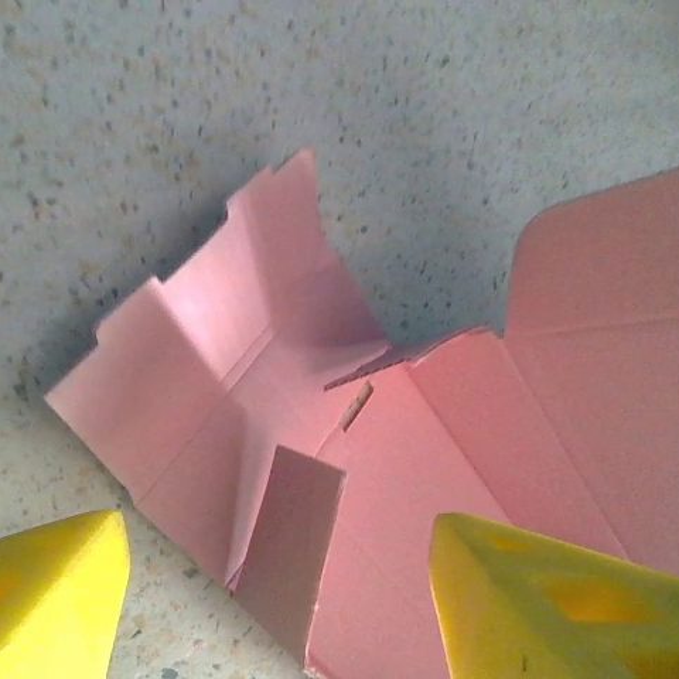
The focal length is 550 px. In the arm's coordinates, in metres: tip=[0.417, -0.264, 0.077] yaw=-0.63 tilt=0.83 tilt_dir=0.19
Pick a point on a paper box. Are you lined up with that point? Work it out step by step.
Paper box: at (341, 444)
Where the gripper would land, going straight down: (136, 488)
Offset right in the picture ≈ 0.074 m
Offset up in the picture ≈ 0.008 m
Picture right, in the arm's axes = (cos(yaw), sin(yaw)) = (cos(-0.63), sin(-0.63)) = (0.808, -0.589)
Picture up, in the arm's axes = (-sin(yaw), cos(yaw)) = (0.589, 0.808)
Move = offset right · picture right + offset up · picture up = 0.074 · (0.808, -0.589) + 0.008 · (0.589, 0.808) = (0.065, -0.037) m
Target = tip + move = (0.417, -0.264) + (0.065, -0.037) = (0.482, -0.301) m
Distance to move = √(0.065² + (-0.037)²) = 0.075 m
Lined up (within 0.02 m)? 0.075 ≥ 0.02, so no
